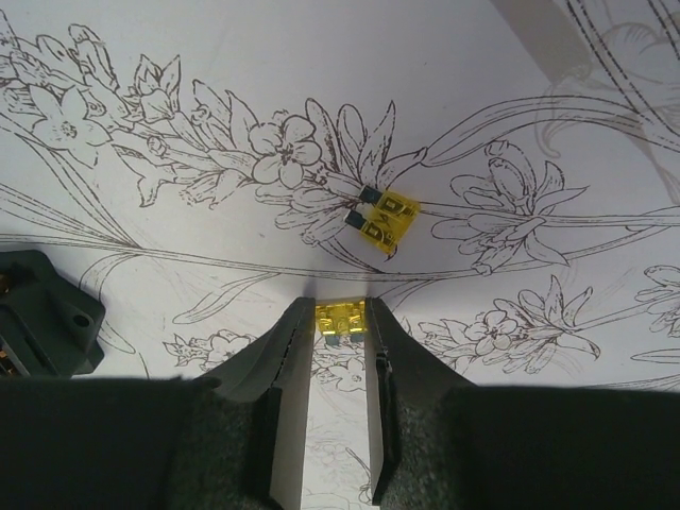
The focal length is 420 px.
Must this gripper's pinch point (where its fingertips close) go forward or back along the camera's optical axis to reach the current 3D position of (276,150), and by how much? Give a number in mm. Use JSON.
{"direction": "back", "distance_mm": 28}

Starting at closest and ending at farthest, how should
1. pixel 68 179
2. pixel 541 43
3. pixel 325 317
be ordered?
1. pixel 541 43
2. pixel 68 179
3. pixel 325 317

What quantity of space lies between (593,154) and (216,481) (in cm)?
12.7

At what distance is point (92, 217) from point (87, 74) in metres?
0.044

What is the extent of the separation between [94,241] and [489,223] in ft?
0.425

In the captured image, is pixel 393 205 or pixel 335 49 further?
pixel 393 205

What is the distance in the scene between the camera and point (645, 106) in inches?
4.46

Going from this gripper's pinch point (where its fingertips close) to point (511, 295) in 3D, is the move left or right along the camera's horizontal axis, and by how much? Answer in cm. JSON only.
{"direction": "right", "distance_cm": 6.6}

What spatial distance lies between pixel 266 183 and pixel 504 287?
89mm

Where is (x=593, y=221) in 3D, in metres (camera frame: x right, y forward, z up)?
(0.080, 0.132, 0.012)

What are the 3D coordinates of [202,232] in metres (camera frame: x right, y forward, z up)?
(-0.046, 0.135, 0.008)

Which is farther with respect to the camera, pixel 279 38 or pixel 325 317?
pixel 325 317

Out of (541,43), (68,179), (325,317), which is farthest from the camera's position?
(325,317)

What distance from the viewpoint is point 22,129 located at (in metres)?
0.118

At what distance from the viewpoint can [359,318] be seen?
152 mm

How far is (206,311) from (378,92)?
0.097 meters

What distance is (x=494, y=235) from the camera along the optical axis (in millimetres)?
135

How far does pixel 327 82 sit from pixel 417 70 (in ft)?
0.078

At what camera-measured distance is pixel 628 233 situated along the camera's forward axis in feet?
0.441

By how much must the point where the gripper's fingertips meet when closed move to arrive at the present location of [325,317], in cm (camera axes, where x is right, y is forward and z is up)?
(-0.1, 0.3, -0.4)

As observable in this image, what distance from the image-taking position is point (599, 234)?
135 mm

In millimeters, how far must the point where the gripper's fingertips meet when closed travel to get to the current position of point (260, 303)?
24

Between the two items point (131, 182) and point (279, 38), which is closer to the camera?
point (279, 38)

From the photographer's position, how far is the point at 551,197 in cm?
12.8

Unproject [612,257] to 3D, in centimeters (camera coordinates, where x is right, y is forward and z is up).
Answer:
(9.1, 13.9, 0.0)

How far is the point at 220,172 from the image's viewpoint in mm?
125

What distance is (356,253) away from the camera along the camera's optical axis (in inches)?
5.48
